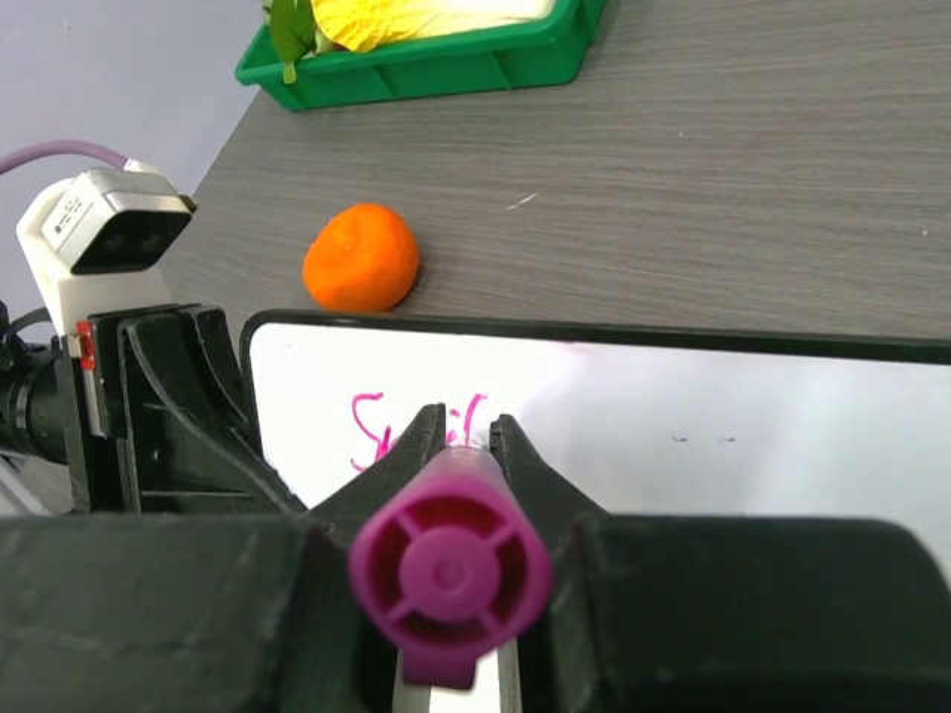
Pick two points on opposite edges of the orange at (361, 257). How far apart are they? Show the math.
Real size ≈ 8.1 cm
Opposite edges: (305, 257), (419, 257)
Size in pixels = 419 − 305 = 114 px
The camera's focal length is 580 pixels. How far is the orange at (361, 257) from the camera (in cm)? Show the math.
Depth = focal length × real size / size in pixels = 580 × 8.1 / 114 = 41.2 cm
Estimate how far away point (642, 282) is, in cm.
34.1
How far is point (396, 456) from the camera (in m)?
0.110
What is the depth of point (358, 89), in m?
0.527
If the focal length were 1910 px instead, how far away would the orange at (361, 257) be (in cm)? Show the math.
Depth = focal length × real size / size in pixels = 1910 × 8.1 / 114 = 135.7 cm
